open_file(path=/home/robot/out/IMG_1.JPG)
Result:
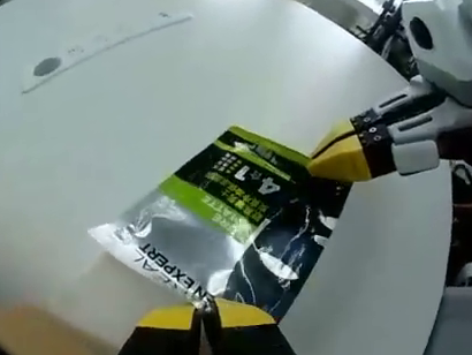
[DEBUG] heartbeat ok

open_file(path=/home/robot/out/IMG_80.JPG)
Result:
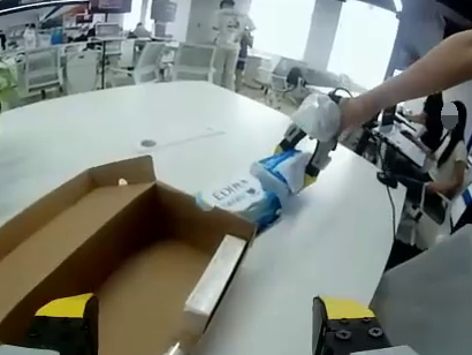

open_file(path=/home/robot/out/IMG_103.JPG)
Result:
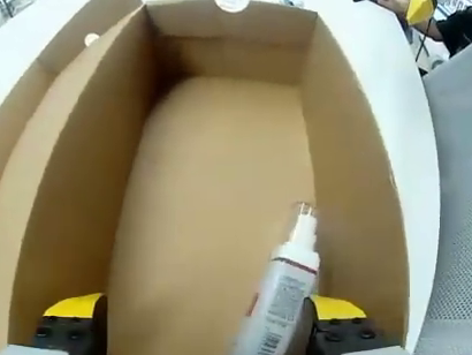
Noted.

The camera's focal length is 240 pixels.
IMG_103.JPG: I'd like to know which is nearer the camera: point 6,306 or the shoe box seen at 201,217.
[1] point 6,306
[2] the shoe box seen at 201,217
1

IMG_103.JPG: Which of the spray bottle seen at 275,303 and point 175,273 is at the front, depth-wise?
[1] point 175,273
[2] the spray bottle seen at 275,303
2

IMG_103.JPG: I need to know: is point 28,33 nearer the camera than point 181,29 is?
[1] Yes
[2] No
2

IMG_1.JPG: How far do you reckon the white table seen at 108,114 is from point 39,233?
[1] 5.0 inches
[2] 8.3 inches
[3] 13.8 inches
1

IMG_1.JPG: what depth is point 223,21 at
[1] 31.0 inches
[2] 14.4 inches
2

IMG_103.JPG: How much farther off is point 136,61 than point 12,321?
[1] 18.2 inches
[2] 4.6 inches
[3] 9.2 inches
2

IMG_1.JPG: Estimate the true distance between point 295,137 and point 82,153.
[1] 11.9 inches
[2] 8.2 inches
2

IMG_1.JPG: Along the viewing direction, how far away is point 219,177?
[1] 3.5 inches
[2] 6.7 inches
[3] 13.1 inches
2

